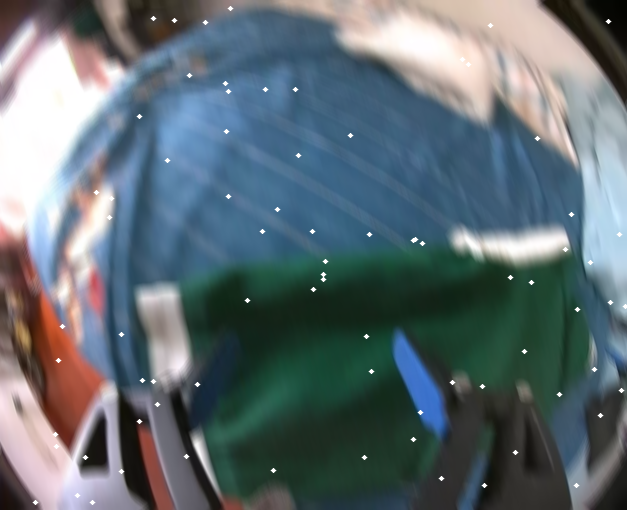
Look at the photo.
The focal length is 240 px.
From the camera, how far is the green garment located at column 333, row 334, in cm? 21.7 centimeters.
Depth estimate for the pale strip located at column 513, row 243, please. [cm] 26.5 centimeters.
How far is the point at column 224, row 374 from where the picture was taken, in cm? 9.3 centimeters or so.
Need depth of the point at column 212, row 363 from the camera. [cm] Maybe 8.5 centimeters.
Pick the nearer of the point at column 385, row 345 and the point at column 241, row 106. The point at column 385, row 345.
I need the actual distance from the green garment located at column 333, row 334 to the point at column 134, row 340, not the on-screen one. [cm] That's roughly 21.9 centimeters.
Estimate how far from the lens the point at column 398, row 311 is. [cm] Depth: 22.1 centimeters.
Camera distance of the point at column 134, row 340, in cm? Somewhere near 20.2 centimeters.
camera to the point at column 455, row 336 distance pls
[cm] The point at column 455, row 336 sits about 22.5 centimeters away.
